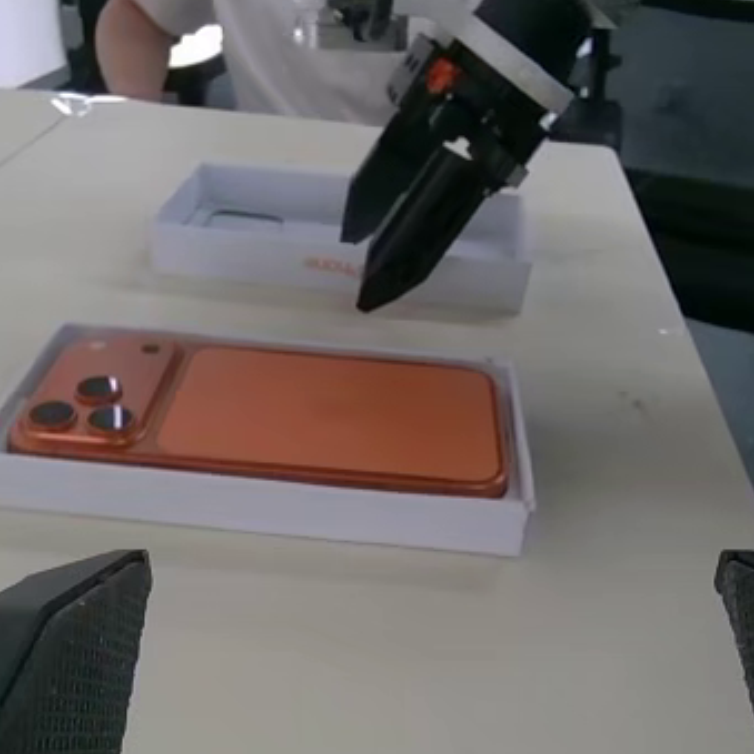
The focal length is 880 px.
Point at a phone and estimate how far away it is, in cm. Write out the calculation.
Position in the image: (187, 403)
Opposite edges: (36, 388), (505, 435)
Apparent span = √((505 − 36)² + (435 − 388)²) = 471 px
Actual span ≈ 15.7 cm
Distance = focal length × actual span / apparent span = 880 × 15.7 / 471 = 29.3 cm
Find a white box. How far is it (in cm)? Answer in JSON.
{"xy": [94, 488], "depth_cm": 27.1}
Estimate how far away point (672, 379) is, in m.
0.38
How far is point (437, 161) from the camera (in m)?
0.34
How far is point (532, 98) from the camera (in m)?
0.32
